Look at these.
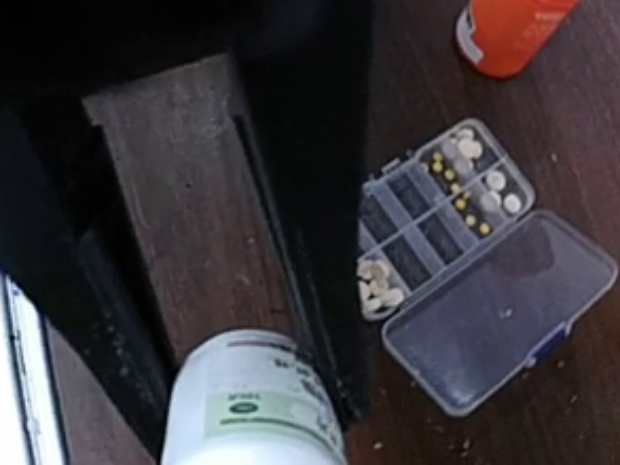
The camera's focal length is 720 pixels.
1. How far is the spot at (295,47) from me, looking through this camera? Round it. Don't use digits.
nine centimetres
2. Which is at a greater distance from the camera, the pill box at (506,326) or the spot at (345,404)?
the pill box at (506,326)
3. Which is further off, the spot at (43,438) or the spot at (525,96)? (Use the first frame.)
the spot at (525,96)
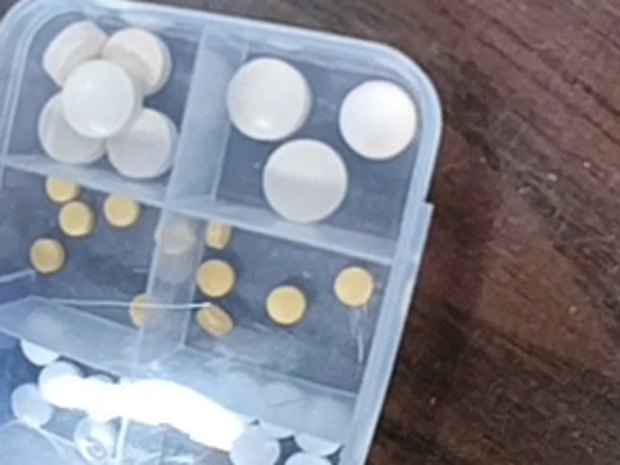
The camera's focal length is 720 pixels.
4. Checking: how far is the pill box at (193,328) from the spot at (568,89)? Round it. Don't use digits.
seven centimetres
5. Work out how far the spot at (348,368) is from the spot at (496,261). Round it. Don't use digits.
three centimetres
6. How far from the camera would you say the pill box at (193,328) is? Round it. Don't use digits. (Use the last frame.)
eleven centimetres
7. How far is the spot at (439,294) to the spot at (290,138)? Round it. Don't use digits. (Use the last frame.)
three centimetres
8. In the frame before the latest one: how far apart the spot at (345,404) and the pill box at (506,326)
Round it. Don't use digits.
twenty-seven centimetres
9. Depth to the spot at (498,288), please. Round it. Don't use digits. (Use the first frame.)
thirty-eight centimetres
